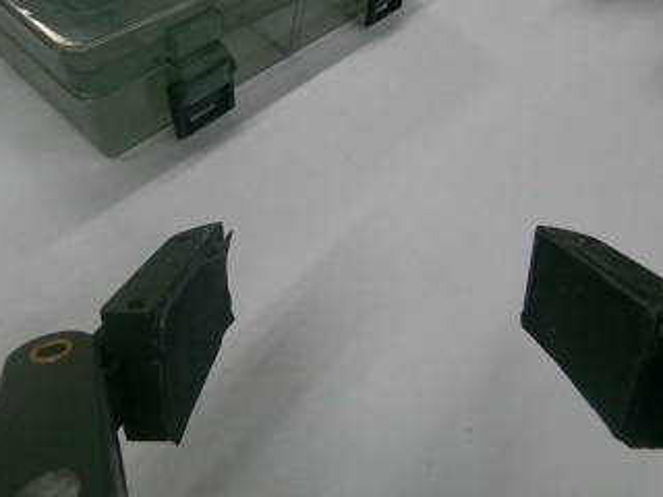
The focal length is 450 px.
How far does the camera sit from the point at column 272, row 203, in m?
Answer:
Approx. 0.169 metres
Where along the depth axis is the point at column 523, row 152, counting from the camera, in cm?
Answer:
Approx. 21.1 centimetres
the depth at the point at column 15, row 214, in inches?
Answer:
Approx. 5.8 inches
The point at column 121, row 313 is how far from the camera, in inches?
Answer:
Approx. 2.6 inches
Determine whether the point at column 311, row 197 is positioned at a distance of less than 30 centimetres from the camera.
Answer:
Yes
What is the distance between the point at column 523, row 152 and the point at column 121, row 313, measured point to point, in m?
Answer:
Approx. 0.196 metres
